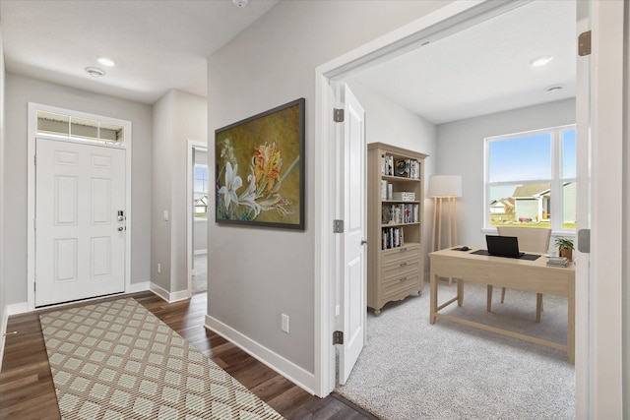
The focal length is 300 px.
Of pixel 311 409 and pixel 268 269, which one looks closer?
pixel 311 409

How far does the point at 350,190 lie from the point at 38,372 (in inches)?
98.1

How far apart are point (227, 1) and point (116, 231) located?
10.6 feet

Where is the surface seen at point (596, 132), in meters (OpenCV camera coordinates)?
(0.89, -0.25, 0.96)

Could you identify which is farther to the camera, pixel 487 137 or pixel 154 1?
pixel 487 137

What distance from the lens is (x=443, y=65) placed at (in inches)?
123

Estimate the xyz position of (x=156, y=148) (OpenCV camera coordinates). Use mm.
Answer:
(-2184, -852, 4168)

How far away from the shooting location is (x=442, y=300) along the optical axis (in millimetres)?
3740

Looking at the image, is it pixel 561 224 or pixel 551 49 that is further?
pixel 561 224

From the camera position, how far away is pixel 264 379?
2.02m

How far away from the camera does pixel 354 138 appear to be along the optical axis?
2146 millimetres

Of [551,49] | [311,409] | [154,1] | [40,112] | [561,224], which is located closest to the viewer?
[311,409]

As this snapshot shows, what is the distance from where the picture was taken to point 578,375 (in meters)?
1.01

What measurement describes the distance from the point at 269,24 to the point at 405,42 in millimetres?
1246

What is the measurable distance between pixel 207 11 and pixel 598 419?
300cm

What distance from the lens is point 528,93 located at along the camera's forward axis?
12.7 ft

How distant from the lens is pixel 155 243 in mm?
4156

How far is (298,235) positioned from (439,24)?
53.6 inches

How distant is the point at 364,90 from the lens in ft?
12.3

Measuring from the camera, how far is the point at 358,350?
2.31 metres

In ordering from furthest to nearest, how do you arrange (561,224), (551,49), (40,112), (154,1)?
(561,224)
(40,112)
(551,49)
(154,1)

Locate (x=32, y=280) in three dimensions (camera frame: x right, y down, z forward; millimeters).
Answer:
(-3147, 791, 3385)

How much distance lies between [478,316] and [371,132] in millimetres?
2411
